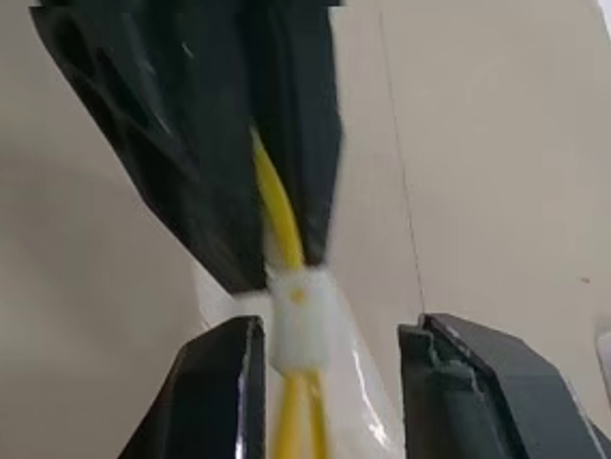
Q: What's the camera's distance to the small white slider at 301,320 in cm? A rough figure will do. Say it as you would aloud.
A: eleven centimetres
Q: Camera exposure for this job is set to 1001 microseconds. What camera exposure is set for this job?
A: 1001 microseconds
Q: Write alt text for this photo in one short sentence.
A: A blurry close-up of a yellow cord passing through a white piece, with black gripper parts around it and a pale surface behind.
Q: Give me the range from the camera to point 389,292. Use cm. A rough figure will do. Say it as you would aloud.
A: thirty-two centimetres
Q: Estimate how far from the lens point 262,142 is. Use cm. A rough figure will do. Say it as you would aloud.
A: eleven centimetres
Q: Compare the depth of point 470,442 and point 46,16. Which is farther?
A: point 46,16
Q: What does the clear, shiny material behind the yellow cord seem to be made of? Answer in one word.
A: Plastic
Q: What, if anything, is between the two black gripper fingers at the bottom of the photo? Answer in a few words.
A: A yellow cord with a white piece
